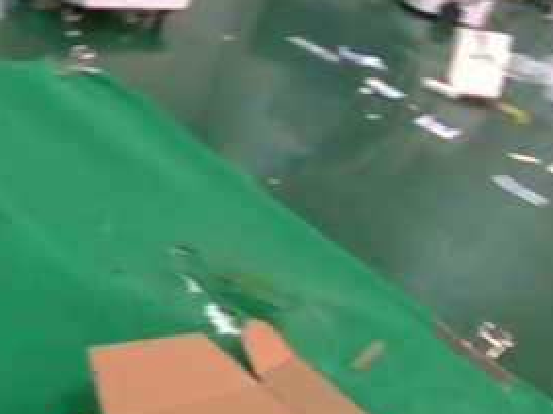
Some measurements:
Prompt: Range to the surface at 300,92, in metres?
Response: 3.410 metres

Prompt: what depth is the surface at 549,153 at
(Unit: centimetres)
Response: 376.2 centimetres

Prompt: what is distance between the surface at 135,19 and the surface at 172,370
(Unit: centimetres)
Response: 314.7 centimetres

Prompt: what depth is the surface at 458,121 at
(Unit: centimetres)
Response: 374.4 centimetres

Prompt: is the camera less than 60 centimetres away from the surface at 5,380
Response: yes

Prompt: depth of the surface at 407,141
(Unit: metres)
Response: 3.338 metres

